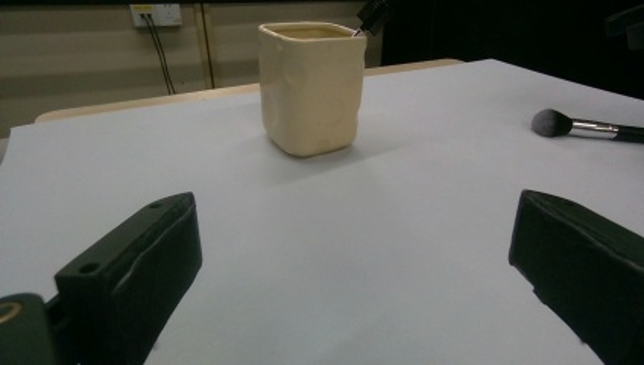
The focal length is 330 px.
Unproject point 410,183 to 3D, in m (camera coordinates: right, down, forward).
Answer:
(0.079, 0.000, 0.295)

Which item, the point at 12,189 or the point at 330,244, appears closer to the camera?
the point at 330,244

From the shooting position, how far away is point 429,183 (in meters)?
0.296

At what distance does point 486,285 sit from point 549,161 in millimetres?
208

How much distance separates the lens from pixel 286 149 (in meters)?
0.314

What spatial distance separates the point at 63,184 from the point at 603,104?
684 mm

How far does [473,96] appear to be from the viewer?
495mm

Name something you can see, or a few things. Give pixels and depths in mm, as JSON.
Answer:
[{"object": "brush", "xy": [577, 125], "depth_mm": 381}, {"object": "cup", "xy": [309, 85], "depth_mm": 276}]

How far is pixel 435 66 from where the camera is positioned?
2.309ft

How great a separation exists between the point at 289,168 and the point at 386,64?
4.462ft

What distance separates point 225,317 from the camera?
0.180 metres

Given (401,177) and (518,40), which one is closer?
(401,177)

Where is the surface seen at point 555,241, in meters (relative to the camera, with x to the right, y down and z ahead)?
(0.053, 0.013, 0.075)

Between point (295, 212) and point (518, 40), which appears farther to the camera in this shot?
point (518, 40)

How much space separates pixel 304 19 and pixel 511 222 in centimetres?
159.5

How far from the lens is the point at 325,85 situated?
0.928 ft

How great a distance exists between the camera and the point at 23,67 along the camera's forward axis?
1.100 m

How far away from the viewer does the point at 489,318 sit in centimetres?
18.5
